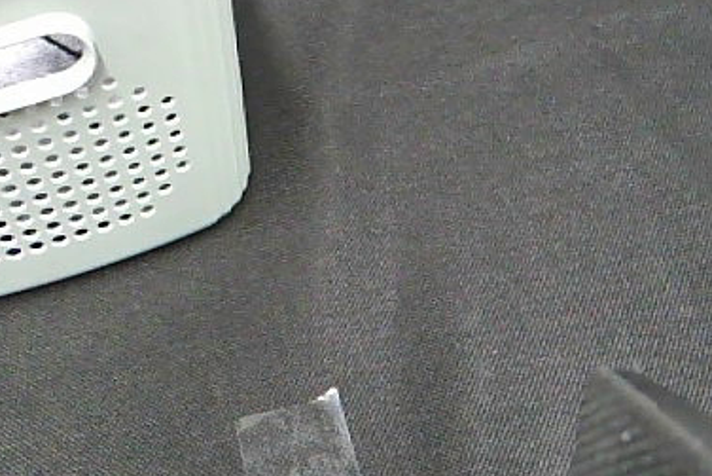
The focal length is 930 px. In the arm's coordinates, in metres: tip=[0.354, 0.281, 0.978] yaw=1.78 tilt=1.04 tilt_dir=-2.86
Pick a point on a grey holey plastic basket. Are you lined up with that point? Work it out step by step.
Grey holey plastic basket: at (38, 215)
Going straight down, the gripper lands: below the picture
Error right in the picture: about -0.112 m
Error up in the picture: about 0.193 m
Picture right, in the arm's axes = (cos(yaw), sin(yaw)) = (cos(1.78), sin(1.78)) = (-0.208, 0.978)
Picture up, in the arm's axes = (-sin(yaw), cos(yaw)) = (-0.978, -0.208)
Move = error right * picture right + error up * picture up = -0.112 * (-0.208, 0.978) + 0.193 * (-0.978, -0.208) = (-0.165, -0.150) m
Goal = tip + move = (0.354, 0.281) + (-0.165, -0.150) = (0.189, 0.131) m
Length of the move = sqrt((-0.165)^2 + (-0.150)^2) = 0.223 m
Lined up (within 0.02 m)? 0.223 >= 0.02, so no
